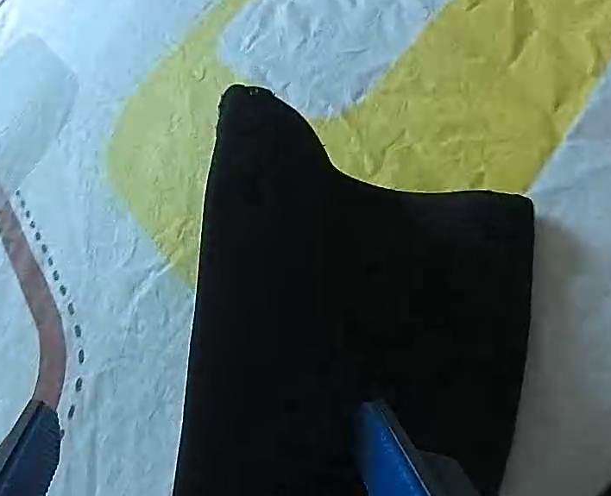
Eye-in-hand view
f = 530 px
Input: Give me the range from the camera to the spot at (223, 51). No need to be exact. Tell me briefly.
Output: That's 26 cm.
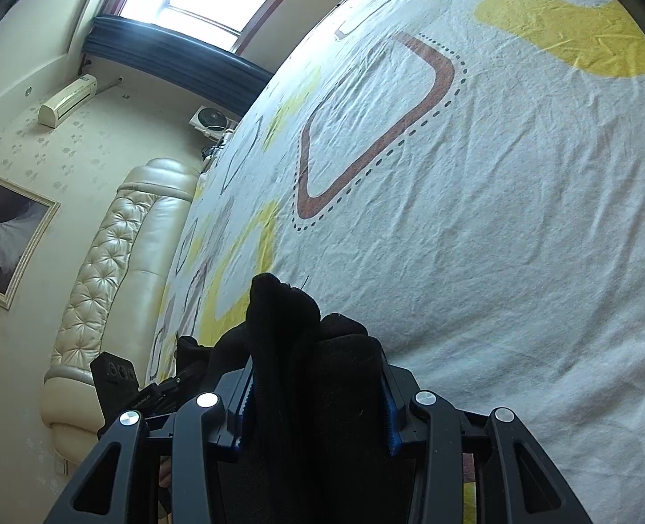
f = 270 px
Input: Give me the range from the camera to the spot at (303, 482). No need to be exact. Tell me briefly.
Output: That's 6 cm.
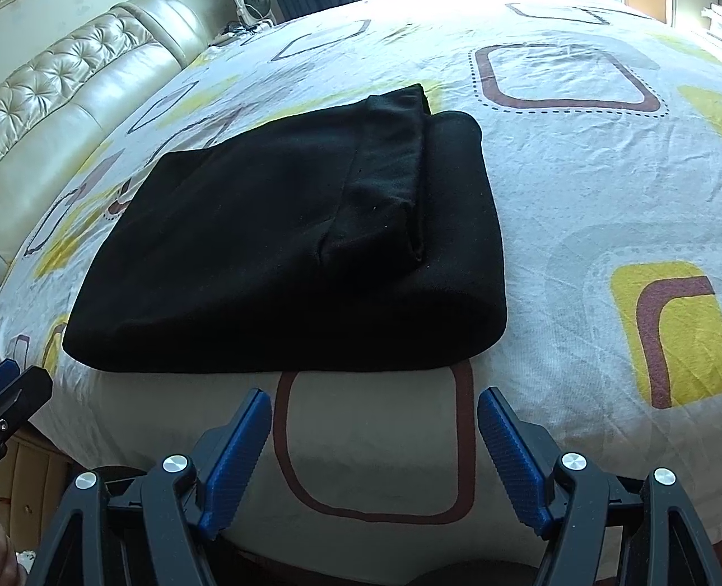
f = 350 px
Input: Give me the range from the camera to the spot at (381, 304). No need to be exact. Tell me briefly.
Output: That's 13 cm.
